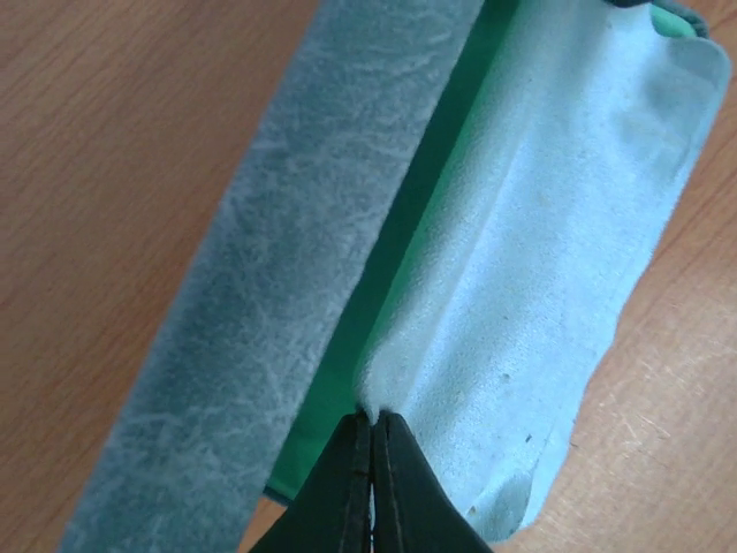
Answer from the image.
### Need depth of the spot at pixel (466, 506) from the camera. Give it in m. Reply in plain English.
About 0.113 m from the camera.

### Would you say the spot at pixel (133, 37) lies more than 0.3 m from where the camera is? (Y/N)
N

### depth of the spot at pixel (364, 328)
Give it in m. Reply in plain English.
0.109 m, roughly.

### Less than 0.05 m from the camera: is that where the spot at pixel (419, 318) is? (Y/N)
N

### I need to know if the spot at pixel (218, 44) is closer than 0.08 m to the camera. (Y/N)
N

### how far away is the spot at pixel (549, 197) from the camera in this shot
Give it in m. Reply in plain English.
About 0.116 m.

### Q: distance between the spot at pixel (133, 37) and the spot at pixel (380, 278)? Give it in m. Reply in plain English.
It comes to 0.107 m.

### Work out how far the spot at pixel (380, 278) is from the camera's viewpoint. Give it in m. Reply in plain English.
About 0.110 m from the camera.

